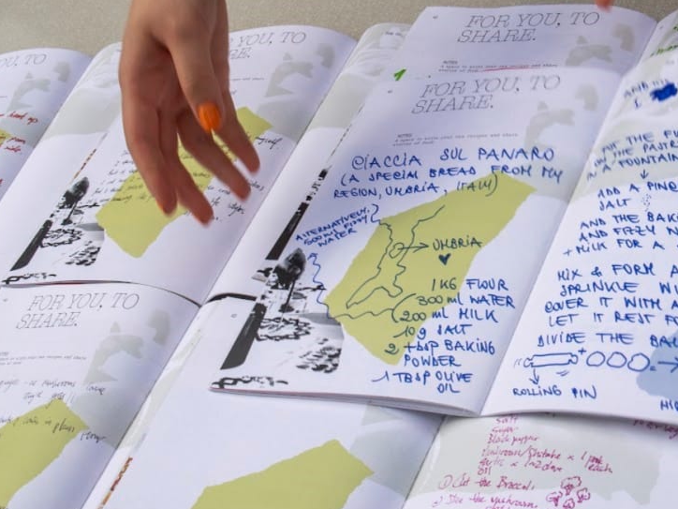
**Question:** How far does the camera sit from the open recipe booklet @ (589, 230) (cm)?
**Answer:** Measured from the camera, the open recipe booklet @ (589, 230) is 74.2 centimeters away.

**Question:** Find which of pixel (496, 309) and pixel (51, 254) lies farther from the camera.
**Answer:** Of pixel (496, 309) and pixel (51, 254), the one with the larger depth is pixel (51, 254).

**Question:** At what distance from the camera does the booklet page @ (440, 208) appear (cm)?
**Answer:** Looking through the camera, the booklet page @ (440, 208) is about 79.1 centimeters away.

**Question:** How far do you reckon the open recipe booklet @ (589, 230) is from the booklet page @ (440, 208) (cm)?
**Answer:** The estimated distance from the booklet page @ (440, 208) to the open recipe booklet @ (589, 230) is 8.3 centimeters.

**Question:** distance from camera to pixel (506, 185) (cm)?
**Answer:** From where the picture was taken, pixel (506, 185) is about 78.6 centimeters away.

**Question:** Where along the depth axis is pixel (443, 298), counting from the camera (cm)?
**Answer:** From the lens, pixel (443, 298) is about 75.1 centimeters away.

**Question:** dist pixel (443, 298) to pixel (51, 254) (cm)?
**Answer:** Pixel (443, 298) and pixel (51, 254) are 23.6 centimeters apart.

